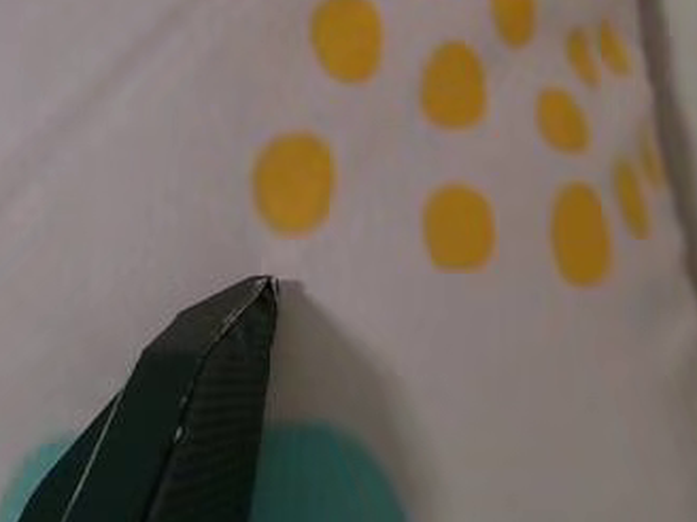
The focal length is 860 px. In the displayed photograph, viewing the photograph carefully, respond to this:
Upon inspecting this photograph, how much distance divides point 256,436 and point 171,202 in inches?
1.24

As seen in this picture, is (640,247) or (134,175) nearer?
(134,175)

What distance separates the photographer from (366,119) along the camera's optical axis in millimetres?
126

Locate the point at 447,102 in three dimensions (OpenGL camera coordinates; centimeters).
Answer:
(1.5, 2.5, -13.3)

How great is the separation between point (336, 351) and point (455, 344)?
0.02 metres

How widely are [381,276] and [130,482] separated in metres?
0.05

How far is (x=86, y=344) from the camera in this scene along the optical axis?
107mm

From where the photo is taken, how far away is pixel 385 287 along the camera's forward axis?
12.0 cm

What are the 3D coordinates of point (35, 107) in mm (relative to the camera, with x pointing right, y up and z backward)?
(-38, 19, -111)

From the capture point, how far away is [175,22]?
0.12 meters

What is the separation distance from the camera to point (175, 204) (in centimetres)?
11.3

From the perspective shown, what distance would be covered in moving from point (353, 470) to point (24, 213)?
0.167 ft

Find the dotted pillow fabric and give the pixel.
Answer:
(421, 124)

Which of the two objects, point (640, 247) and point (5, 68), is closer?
point (5, 68)

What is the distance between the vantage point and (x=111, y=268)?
0.11 metres

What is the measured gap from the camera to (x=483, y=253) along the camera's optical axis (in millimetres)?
127

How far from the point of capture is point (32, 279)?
10.6cm
